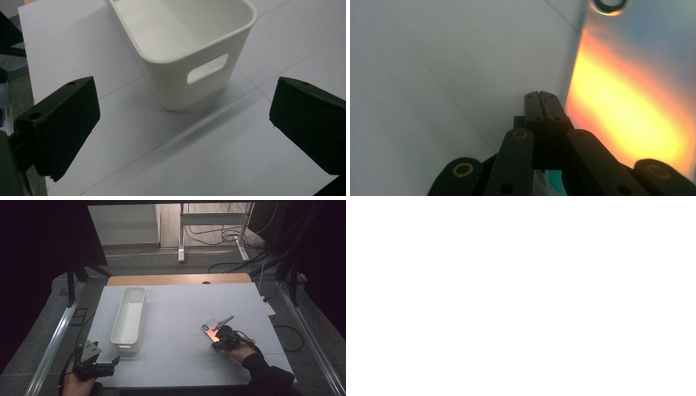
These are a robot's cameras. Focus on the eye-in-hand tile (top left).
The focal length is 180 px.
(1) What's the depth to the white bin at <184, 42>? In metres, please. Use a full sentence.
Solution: The distance from the camera to the white bin at <184, 42> is 0.255 m.
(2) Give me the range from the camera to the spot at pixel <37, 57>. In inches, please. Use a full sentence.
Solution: Measured from the camera, the spot at pixel <37, 57> is 10.8 in away.
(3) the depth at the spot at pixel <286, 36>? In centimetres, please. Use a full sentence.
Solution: The spot at pixel <286, 36> appears at a camera distance of 24.4 cm.
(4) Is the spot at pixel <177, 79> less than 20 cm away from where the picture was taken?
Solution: yes
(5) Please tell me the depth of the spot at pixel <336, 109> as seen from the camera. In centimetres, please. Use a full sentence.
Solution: The estimated depth of the spot at pixel <336, 109> from the camera is 5.4 cm.
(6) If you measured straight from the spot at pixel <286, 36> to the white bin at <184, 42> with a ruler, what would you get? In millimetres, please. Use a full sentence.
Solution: Taking depth into account, the spot at pixel <286, 36> and the white bin at <184, 42> are 141 mm apart.
